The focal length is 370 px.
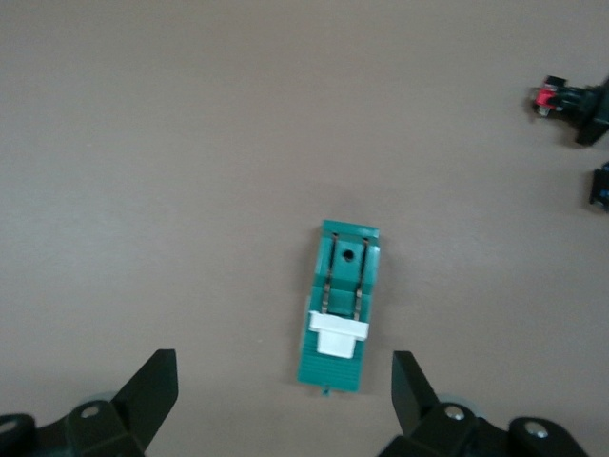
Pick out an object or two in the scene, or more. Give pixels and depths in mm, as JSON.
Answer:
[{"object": "switch", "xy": [341, 305], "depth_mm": 260}]

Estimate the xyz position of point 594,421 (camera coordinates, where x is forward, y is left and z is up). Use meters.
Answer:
(0.276, -0.215, -0.142)

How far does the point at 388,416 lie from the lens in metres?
0.277

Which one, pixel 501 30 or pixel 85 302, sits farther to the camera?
pixel 501 30

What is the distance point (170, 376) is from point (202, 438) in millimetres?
163

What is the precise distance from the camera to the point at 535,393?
28.0 cm

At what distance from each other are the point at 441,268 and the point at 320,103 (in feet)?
0.582

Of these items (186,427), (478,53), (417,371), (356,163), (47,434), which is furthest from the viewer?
(478,53)

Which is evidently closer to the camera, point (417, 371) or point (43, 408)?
point (417, 371)

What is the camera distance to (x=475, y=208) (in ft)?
1.018

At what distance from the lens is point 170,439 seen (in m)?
0.275

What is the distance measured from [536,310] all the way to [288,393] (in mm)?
207

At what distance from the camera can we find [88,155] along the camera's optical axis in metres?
0.323

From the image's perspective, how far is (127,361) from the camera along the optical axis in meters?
0.287

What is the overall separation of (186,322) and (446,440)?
0.788 feet

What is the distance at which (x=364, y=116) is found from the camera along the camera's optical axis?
0.328 metres

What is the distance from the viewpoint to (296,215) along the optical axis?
0.310 metres

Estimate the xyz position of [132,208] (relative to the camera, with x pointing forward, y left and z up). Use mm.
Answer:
(312, 149, 20)
